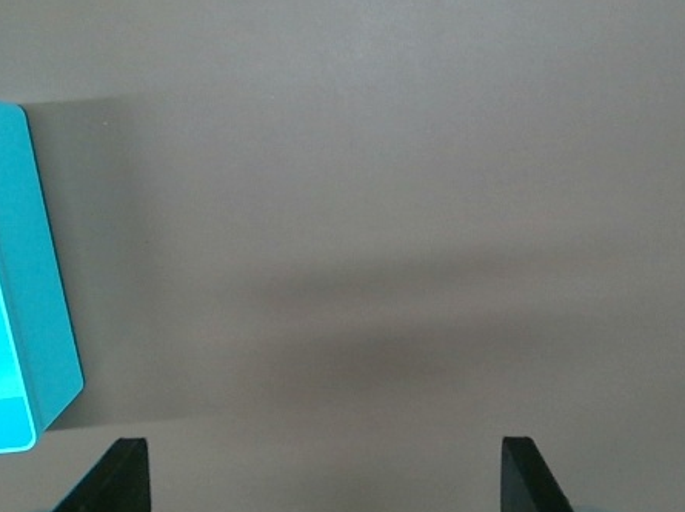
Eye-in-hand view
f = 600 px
- true distance the spot at (325, 89) to the spot at (679, 440): 19.3 inches
- true distance the spot at (638, 472) to the spot at (263, 374): 15.5 inches
- true distance the spot at (611, 312) to the spot at (618, 125): 7.0 inches
- depth at the spot at (611, 312): 22.4 inches
- range to the spot at (638, 472): 23.8 inches
- distance camera to the spot at (263, 374): 24.3 inches
